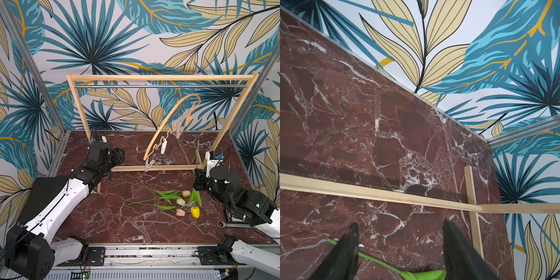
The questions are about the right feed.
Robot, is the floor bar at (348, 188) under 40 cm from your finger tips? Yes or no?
yes
